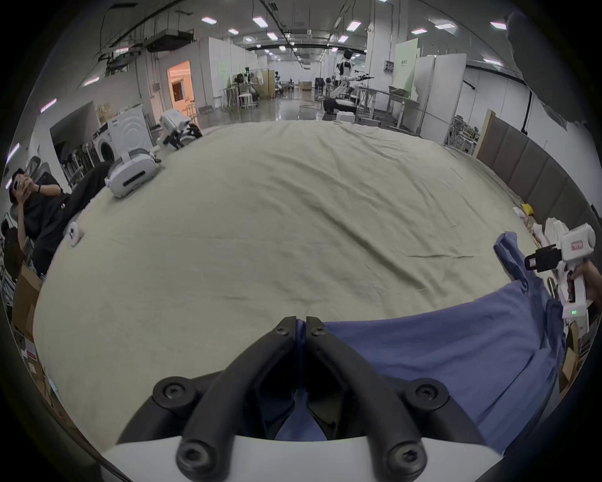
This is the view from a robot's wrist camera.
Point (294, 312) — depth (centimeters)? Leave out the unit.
16.6
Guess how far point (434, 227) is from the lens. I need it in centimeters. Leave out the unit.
25.0
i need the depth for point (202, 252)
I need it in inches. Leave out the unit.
8.3
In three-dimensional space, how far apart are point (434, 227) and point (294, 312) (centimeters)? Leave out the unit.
26.7
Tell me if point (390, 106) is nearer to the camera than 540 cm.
Yep.
